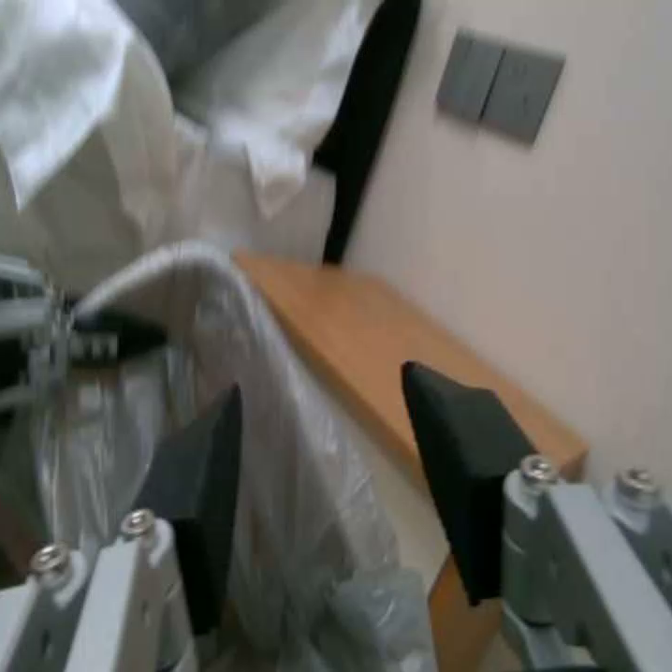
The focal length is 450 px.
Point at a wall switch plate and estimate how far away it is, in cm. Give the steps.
Position in the image: (529, 73)
Opposite edges: (493, 81), (549, 100)
Span in pixels = √((549 - 493)² + (100 - 81)²) = 59 px
Real span ≈ 8.3 cm
Distance from the camera = focal length × real span / span in pixels = 450 × 8.3 / 59 = 63.3 cm
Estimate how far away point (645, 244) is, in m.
0.545
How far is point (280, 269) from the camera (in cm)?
61.3
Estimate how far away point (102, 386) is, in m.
0.267
